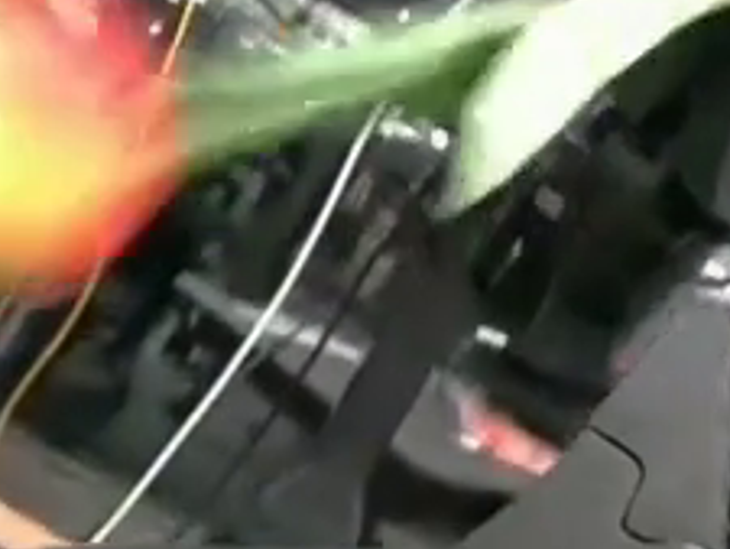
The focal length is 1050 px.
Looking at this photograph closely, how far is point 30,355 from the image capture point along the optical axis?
123.97 inches

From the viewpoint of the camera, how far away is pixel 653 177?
1.019 ft

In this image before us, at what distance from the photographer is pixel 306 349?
1326 millimetres

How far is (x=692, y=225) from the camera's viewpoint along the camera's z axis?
308 mm

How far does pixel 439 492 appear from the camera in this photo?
1140 millimetres

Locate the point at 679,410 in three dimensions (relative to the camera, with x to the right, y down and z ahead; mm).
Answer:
(24, 10, 77)

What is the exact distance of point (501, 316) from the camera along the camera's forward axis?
43.8cm

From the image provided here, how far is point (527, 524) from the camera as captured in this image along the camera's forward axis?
0.06 metres

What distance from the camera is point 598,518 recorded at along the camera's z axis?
0.208 feet

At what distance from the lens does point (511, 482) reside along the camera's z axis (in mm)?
1224
